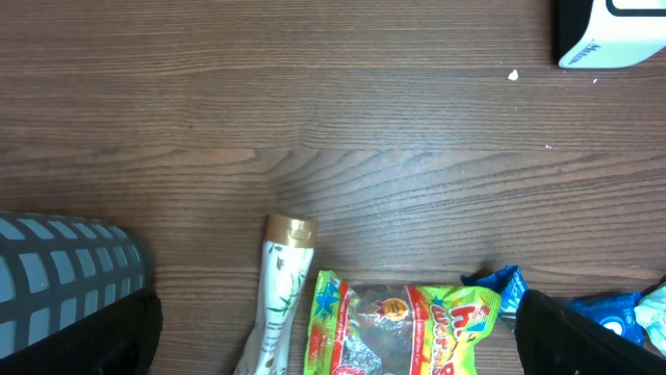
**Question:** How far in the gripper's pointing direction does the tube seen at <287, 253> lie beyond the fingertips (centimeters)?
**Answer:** 17.2 cm

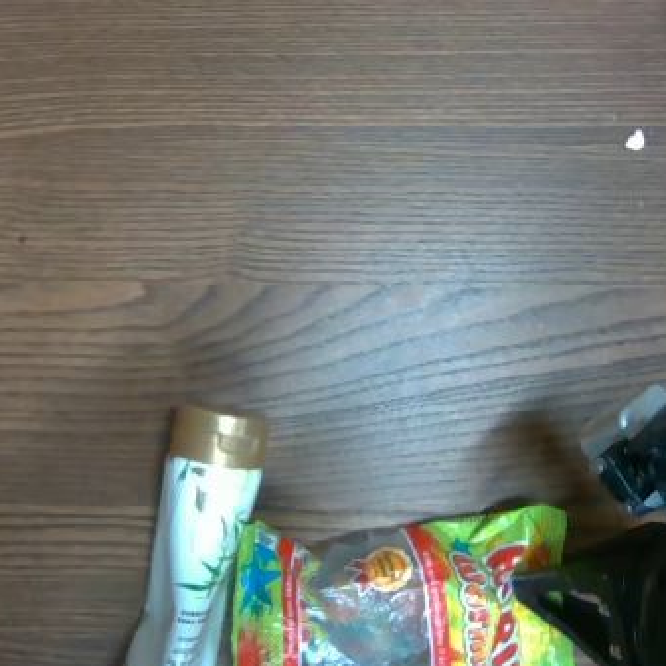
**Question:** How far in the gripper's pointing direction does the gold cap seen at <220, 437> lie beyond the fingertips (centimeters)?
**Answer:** 18.4 cm

